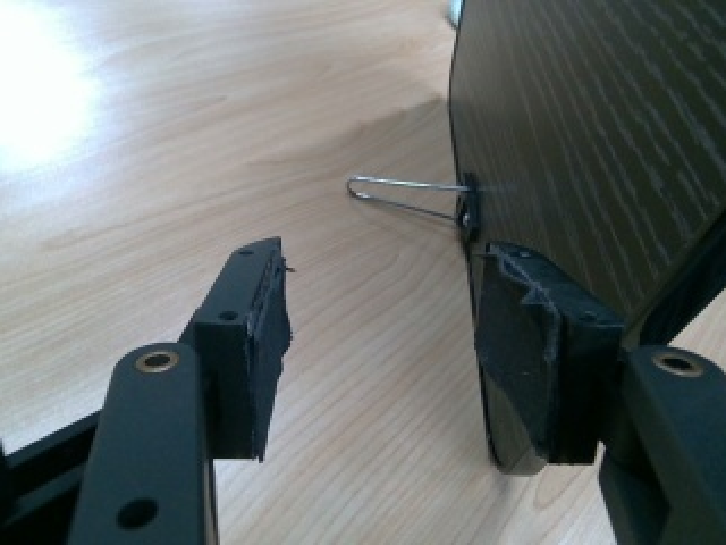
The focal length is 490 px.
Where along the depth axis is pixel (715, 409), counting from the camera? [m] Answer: Maybe 0.062 metres.
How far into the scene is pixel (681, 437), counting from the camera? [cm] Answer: Estimated at 5.8 centimetres.
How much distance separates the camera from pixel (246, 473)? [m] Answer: Roughly 0.186 metres from the viewpoint.
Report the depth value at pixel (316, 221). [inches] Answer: That's 10.8 inches.
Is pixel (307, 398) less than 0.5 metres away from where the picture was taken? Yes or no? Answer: Yes.
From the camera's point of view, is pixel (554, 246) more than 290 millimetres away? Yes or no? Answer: No.
